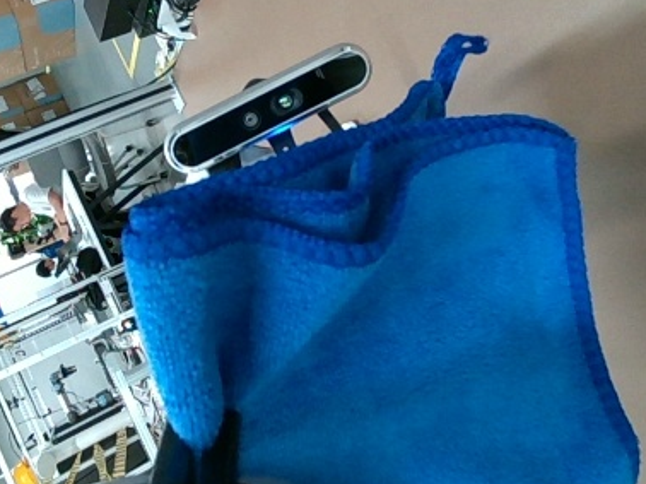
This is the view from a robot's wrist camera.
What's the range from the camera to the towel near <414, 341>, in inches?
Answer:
Looks like 7.4 inches.
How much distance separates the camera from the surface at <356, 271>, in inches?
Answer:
Maybe 6.4 inches.
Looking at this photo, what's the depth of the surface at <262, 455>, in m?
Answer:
It's about 0.166 metres away.
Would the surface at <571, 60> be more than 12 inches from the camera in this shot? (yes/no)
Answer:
yes
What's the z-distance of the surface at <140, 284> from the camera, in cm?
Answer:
Looks like 13.7 centimetres.
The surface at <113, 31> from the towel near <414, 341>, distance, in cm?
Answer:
114.7 centimetres or so.
